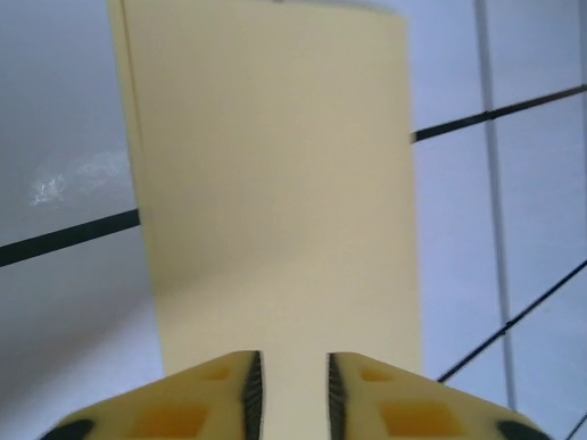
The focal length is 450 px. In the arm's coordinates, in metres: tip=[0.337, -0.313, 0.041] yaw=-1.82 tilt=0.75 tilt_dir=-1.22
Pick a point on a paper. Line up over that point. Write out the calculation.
Paper: at (274, 172)
Where the gripper would land: (217, 329)
Gap right in the picture ≈ 0.018 m
Gap up in the picture ≈ 0.043 m
Picture right, in the arm's axes = (cos(yaw), sin(yaw)) = (cos(-1.82), sin(-1.82)) = (-0.247, -0.969)
Picture up, in the arm's axes = (-sin(yaw), cos(yaw)) = (0.969, -0.247)
Move = gap right × picture right + gap up × picture up = 0.018 × (-0.247, -0.969) + 0.043 × (0.969, -0.247) = (0.037, -0.028) m
Goal = tip + move = (0.337, -0.313) + (0.037, -0.028) = (0.374, -0.341) m
Length of the move = √(0.037² + (-0.028)²) = 0.046 m
Already lined up (within 0.02 m)? 0.046 ≥ 0.02, so no
